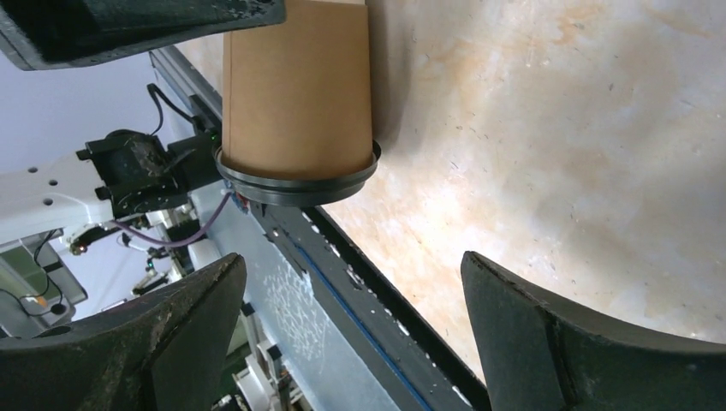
Prompt: depth from camera for point (614, 126)
Report lengths in centimetres. Roughly is fine.
Response: 12 centimeters.

Prompt: Tell me how far into the scene point (634, 232) sits, measured from the camera. Report lengths in centimetres. Roughly is fine.
Response: 13 centimeters.

Prompt: Checking: how far is point (683, 221) from my camera right now (centimetres)? Roughly is fine.
Response: 11 centimeters.

Prompt: How far from the camera would you say point (623, 115) is (centimetres)? Roughly is fine.
Response: 12 centimeters.

Prompt: Let me know the depth of point (218, 312). Report lengths in centimetres. Roughly is fine.
Response: 12 centimeters.

Prompt: How far away does point (260, 389) sit from the point where this was shot (centimetres)? Roughly is fine.
Response: 98 centimeters.

